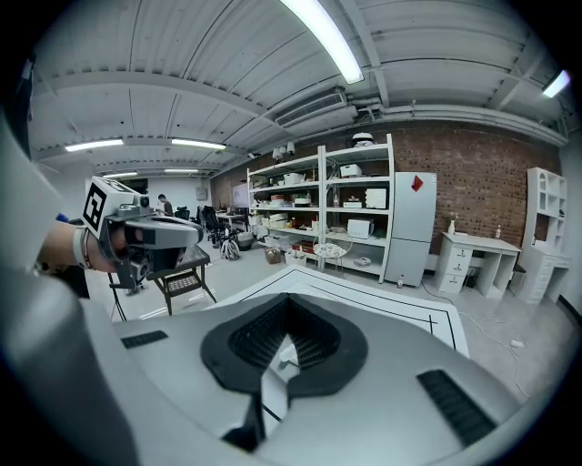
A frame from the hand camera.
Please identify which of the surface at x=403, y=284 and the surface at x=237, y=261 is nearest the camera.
The surface at x=403, y=284

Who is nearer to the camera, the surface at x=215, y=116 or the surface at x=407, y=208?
The surface at x=407, y=208

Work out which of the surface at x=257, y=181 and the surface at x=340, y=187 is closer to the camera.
The surface at x=340, y=187

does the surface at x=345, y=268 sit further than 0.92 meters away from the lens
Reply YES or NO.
YES

